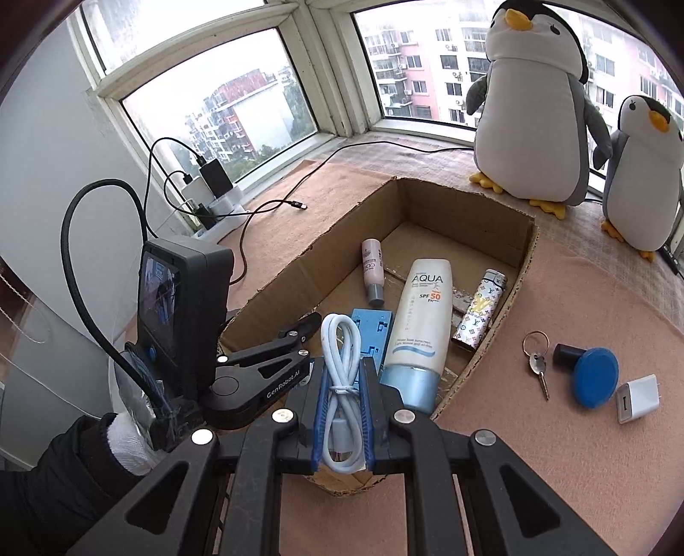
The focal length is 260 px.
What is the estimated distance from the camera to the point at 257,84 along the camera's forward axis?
40.2 cm

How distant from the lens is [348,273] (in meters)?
0.286

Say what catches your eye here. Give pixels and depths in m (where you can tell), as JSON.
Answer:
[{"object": "patterned lighter", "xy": [479, 314], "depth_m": 0.198}, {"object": "coiled white cable", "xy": [340, 362]}, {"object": "white charger", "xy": [636, 397]}, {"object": "cardboard box", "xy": [490, 333], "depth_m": 0.142}, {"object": "key", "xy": [539, 366], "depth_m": 0.171}, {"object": "blue knob", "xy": [592, 376]}]

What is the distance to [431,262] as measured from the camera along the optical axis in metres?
0.233

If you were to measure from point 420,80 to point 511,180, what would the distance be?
0.308 meters

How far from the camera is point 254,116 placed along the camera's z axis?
1.453 ft

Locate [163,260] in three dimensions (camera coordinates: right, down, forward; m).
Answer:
(-0.101, -0.021, 0.122)

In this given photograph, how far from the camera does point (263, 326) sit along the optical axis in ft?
0.784

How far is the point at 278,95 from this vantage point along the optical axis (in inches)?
17.46

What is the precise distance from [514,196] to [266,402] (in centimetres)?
37.5

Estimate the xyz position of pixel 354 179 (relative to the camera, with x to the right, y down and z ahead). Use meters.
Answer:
(0.018, -0.196, 0.410)

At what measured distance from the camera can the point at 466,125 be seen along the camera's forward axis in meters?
0.394

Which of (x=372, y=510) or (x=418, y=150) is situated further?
(x=418, y=150)

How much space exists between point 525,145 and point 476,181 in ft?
0.348

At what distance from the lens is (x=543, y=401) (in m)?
0.156

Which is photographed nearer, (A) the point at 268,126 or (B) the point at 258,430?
(B) the point at 258,430

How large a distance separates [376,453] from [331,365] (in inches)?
1.93

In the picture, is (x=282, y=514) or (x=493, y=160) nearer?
(x=282, y=514)
